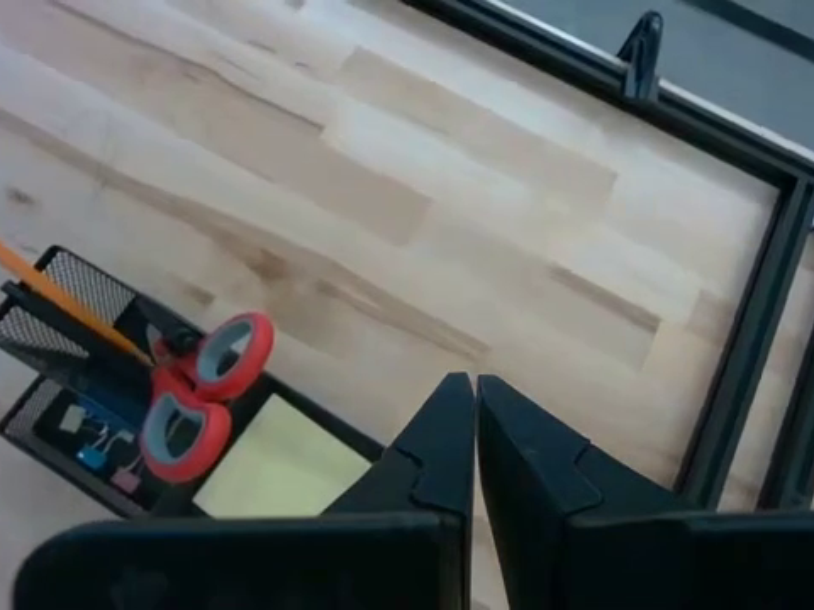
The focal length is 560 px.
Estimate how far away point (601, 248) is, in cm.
40.1
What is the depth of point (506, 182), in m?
0.409
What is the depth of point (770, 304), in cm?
38.4
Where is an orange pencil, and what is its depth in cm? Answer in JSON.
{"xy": [60, 295], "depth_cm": 27.0}
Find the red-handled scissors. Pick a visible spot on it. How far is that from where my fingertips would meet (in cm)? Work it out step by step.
Where the fingertips would meet: pixel (485, 397), depth ≈ 10.9 cm
Red-handled scissors: pixel (200, 378), depth ≈ 23.2 cm
Forward = object depth - fingertip depth = 23.2 - 10.9 = 12.3 cm
Right of the fingertips ≈ -10.8 cm
Down from the fingertips ≈ 1.3 cm
Straight-line distance = √(forward² + right² + down²) = √(12.3² + (-10.8)² + 1.3²) = 16.4 cm
